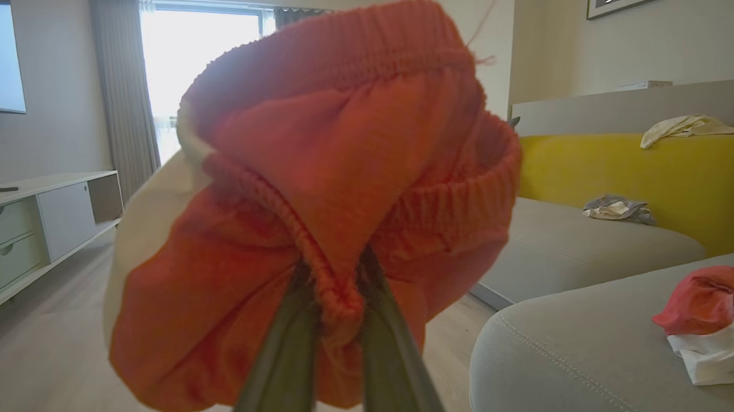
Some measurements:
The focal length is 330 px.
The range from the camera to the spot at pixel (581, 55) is 1.93 m.
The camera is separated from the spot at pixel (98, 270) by 1.59 m.
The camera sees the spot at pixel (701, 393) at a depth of 0.39 m.
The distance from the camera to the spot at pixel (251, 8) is 3.07 m.
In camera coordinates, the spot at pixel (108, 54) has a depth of 2.61 m.
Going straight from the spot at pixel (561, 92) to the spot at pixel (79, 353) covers 2.70 m.
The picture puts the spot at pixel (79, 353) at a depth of 0.98 m.
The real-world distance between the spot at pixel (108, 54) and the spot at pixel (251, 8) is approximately 1.36 m.
